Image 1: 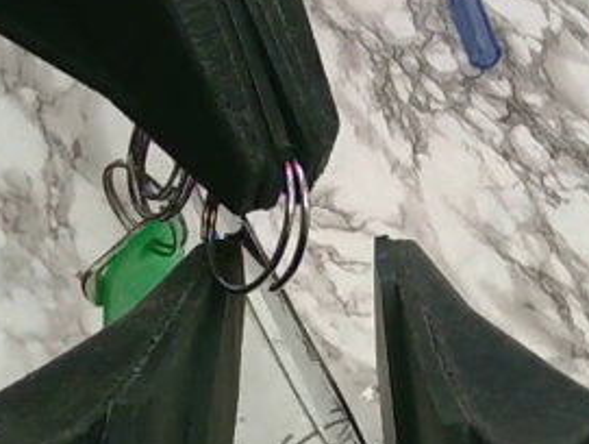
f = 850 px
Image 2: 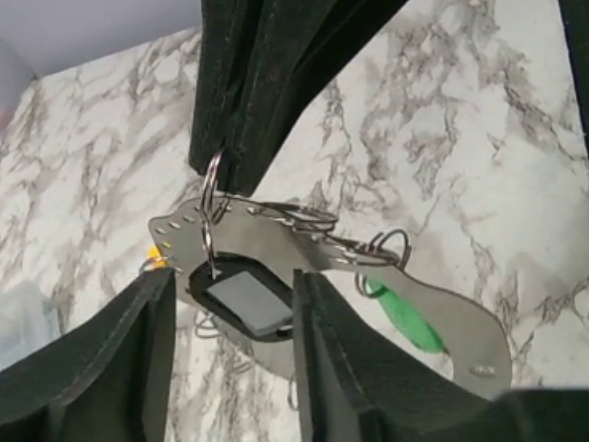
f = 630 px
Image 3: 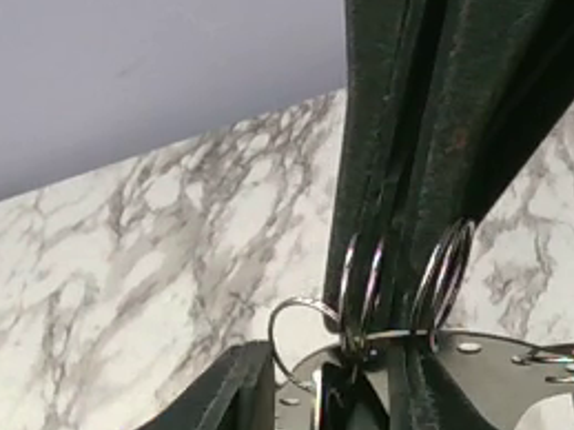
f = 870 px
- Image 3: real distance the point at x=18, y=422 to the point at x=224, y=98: 35.6 cm
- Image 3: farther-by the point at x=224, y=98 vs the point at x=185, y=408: 73.7 cm
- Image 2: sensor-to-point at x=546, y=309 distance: 39.8 cm
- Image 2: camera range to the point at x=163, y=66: 76.2 cm
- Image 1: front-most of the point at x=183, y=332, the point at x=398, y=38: The point at x=183, y=332
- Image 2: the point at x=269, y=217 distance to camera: 16.1 cm
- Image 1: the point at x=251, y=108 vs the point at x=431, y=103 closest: The point at x=251, y=108
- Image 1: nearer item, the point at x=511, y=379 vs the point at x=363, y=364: The point at x=511, y=379
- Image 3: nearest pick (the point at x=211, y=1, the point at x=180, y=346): The point at x=180, y=346
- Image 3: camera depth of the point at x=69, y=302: 74.2 cm
